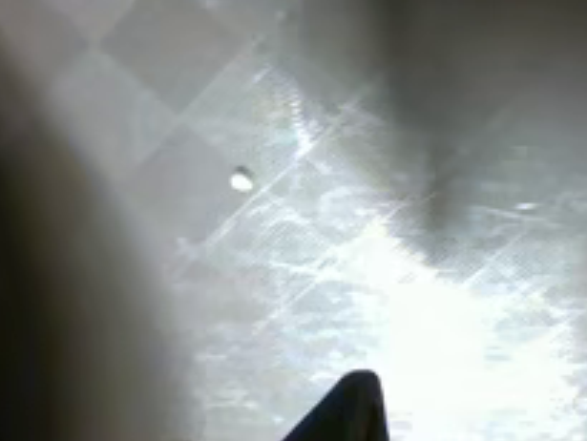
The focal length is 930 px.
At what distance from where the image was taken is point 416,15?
0.099m

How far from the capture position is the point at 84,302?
0.128 m

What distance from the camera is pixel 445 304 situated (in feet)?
0.381

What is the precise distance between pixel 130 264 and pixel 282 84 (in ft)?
0.105

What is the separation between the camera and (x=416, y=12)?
0.099m

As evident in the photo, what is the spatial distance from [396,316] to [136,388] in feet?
0.120

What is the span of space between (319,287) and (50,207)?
1.32 inches

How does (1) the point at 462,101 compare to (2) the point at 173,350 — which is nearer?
(1) the point at 462,101

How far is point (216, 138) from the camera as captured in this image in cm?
11.2

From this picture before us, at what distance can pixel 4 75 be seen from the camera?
0.114 meters

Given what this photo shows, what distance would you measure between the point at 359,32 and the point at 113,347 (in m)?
0.055

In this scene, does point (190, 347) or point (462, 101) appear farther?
point (190, 347)

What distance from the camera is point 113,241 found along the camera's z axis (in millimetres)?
122

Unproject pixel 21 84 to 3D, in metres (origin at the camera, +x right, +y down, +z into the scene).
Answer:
(-0.030, -0.016, 0.114)

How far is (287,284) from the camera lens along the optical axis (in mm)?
120

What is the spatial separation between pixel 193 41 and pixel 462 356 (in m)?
0.051

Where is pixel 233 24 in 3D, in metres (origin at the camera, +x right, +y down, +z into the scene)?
(-0.006, -0.022, 0.105)

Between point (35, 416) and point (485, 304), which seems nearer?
point (485, 304)

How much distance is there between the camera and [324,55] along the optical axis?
10.4 cm

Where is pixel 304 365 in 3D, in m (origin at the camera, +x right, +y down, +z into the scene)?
(0.002, 0.018, 0.125)

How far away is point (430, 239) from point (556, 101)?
0.023 meters
